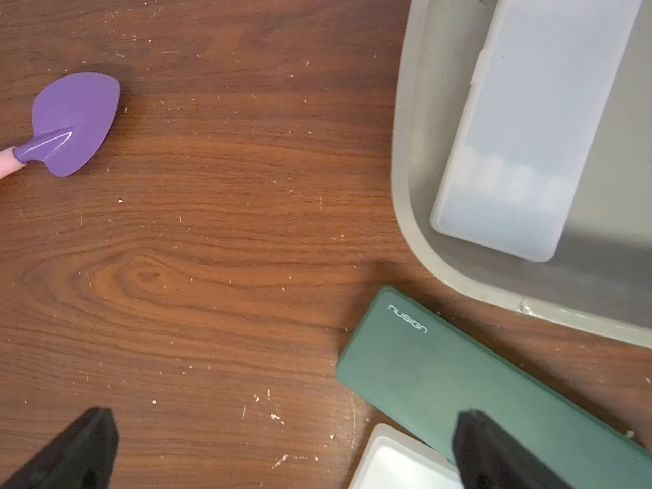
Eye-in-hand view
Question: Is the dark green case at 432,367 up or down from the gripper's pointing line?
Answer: down

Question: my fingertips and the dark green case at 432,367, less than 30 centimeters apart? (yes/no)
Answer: yes

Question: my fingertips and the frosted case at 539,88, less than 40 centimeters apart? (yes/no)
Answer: yes

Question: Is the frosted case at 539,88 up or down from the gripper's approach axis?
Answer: up

